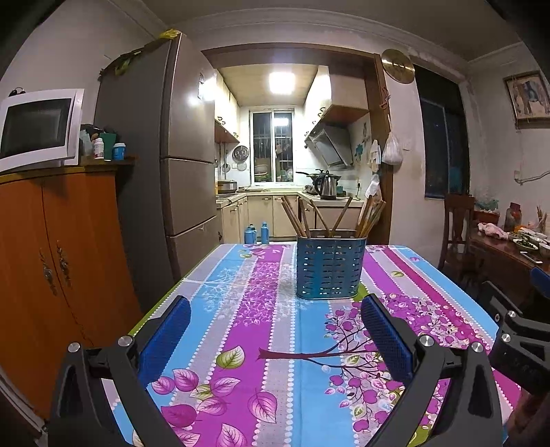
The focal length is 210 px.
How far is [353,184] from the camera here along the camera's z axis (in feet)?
7.42

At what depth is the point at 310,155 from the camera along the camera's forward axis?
3.46 meters

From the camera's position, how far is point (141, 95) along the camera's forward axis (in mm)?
720

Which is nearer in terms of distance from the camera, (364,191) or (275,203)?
(364,191)

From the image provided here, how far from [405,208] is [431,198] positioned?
33.1 cm

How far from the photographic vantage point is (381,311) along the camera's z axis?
3.52 inches

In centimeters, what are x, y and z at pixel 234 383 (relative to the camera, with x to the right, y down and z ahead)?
(-5.6, 20.9, 23.8)

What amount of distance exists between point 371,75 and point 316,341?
2.01 metres

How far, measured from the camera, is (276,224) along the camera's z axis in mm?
3342

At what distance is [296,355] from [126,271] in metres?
0.91

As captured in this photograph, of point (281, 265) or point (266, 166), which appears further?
point (266, 166)

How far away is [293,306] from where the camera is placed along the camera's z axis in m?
0.43

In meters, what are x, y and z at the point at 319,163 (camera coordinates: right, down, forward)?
(0.764, -1.200, 3.421)

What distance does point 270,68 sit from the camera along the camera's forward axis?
192.4 centimetres

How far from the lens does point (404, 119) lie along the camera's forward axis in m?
1.30

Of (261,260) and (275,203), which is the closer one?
(261,260)

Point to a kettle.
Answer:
(328, 186)

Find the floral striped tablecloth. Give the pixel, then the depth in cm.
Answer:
(268, 330), 35.5 cm

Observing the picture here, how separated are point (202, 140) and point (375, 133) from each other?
1.39 meters

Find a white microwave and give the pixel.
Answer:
(38,127)
